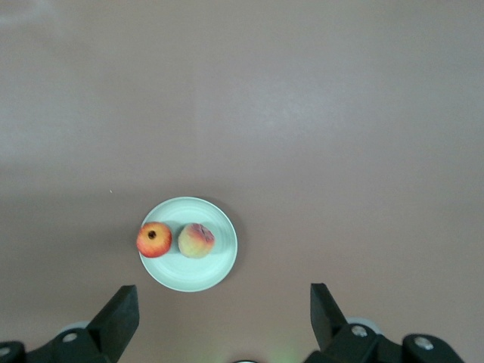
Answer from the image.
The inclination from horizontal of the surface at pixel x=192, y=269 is 5 deg.
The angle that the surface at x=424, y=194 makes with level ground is 0 deg.
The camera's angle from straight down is 8 deg.
